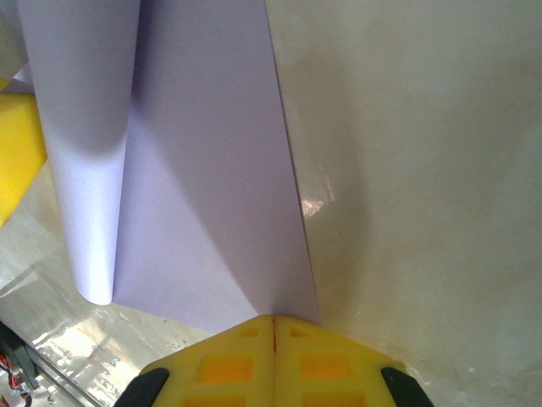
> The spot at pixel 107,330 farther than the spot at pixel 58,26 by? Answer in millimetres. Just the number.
113
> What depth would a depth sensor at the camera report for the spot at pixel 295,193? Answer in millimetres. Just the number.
71
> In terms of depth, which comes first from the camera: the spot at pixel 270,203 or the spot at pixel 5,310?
spot at pixel 270,203
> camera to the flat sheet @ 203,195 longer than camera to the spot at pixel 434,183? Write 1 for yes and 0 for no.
1
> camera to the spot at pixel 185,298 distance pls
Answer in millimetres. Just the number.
114
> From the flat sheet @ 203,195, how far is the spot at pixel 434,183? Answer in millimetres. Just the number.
55
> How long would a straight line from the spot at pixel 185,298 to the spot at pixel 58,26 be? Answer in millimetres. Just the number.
84
